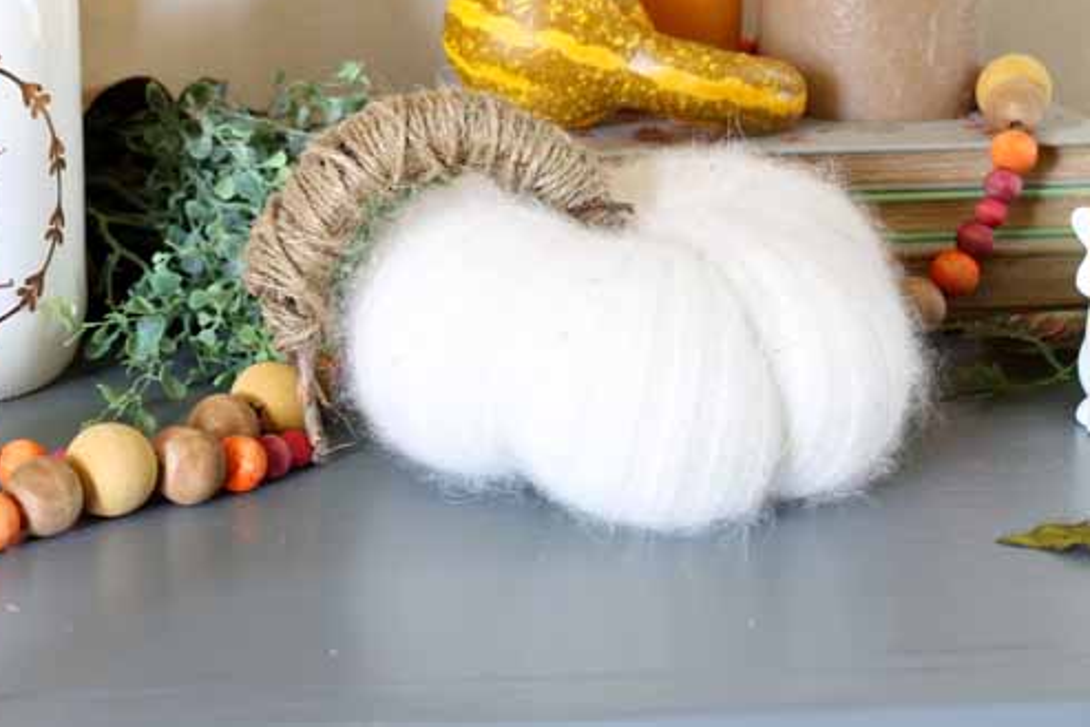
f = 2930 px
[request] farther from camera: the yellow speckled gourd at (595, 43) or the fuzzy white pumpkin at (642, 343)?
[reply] The yellow speckled gourd.
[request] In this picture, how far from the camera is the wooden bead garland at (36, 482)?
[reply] Around 32.0 in.
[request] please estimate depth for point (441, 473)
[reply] Around 33.3 in.
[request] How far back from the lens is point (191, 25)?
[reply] Around 43.6 in.
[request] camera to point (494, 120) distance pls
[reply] Around 33.4 in.
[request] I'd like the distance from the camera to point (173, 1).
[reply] Around 43.5 in.
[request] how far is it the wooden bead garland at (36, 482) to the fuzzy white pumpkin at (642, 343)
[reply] Around 6.7 in.
